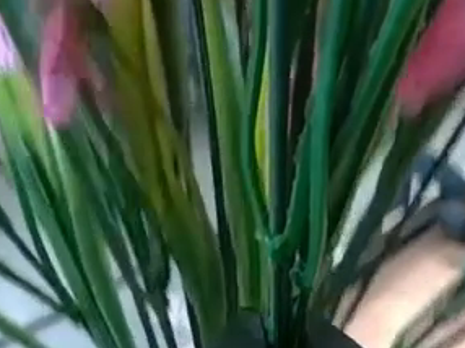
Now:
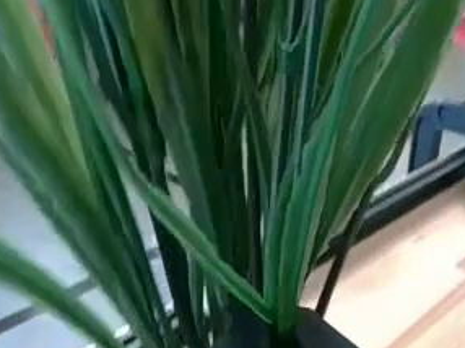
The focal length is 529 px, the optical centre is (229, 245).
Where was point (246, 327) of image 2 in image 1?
on the gripper
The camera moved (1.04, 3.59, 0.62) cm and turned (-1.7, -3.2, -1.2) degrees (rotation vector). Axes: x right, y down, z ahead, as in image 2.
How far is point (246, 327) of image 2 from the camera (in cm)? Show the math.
Match in image 1: it moves with the camera, so can't triangulate
Depth ≈ 9.3 cm
